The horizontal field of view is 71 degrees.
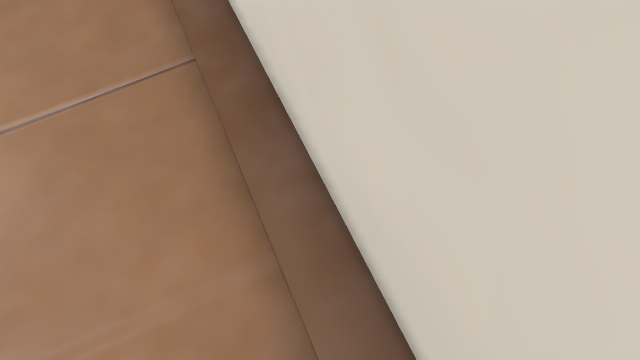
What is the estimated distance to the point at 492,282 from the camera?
4.12 inches

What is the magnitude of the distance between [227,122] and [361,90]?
0.229 meters

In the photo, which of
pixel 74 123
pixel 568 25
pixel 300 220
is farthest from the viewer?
pixel 74 123

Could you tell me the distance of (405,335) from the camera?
9.91 inches

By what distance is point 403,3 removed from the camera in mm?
90

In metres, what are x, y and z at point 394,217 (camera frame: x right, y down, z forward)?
(0.028, 0.014, 0.167)

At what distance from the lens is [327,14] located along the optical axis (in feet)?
0.466

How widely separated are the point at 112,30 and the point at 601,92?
67.6 cm

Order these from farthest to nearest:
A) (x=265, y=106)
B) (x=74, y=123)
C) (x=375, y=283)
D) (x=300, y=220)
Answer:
(x=74, y=123), (x=265, y=106), (x=300, y=220), (x=375, y=283)

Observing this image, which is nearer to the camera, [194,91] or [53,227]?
[53,227]

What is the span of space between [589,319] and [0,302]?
0.504 metres

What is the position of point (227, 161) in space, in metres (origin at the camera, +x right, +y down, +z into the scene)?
(-0.100, -0.020, 0.481)

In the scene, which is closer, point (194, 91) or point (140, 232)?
point (140, 232)

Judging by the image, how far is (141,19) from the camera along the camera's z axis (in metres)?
0.621

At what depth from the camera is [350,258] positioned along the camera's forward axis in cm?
28.4

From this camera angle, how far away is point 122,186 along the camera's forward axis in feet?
1.571

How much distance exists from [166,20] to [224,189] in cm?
29.6

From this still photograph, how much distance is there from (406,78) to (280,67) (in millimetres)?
194

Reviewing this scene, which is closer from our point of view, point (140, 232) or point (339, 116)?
point (339, 116)

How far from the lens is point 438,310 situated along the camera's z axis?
16.1cm

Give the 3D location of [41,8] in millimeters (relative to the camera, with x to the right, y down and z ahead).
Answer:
(-411, -253, 659)

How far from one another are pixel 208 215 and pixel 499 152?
0.400m

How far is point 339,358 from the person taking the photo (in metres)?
0.254
